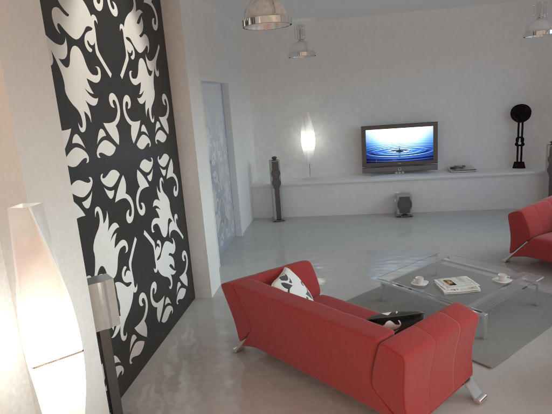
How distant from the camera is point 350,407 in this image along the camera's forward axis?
3.39 meters

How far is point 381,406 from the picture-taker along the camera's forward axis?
9.91 feet

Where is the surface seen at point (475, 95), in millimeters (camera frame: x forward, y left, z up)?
(8616, -3590, 2006)

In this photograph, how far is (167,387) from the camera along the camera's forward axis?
3.79m

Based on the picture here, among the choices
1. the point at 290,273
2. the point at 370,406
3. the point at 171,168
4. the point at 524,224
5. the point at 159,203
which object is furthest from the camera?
the point at 524,224

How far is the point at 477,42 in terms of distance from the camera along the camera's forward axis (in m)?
8.41

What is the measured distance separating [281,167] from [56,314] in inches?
291

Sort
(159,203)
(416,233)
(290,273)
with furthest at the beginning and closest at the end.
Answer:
(416,233)
(159,203)
(290,273)

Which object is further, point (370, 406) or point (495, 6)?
point (495, 6)

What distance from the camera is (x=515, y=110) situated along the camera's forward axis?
8.39m

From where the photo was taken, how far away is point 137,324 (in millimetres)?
4038

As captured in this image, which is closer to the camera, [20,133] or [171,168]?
[20,133]

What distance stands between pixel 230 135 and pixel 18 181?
533 centimetres

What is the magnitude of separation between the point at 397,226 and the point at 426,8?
149 inches

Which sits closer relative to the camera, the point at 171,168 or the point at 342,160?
the point at 171,168

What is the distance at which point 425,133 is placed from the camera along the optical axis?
866 centimetres

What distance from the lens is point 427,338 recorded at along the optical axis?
290cm

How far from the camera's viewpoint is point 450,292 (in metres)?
4.43

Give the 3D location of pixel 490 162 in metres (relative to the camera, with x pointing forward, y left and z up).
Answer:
(8.84, -3.97, 0.82)

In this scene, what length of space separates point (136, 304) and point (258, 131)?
5832 mm

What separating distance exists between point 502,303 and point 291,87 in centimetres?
569

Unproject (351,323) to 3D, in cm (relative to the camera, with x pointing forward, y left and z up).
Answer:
(305, -48, -74)

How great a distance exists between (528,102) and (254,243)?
550 cm
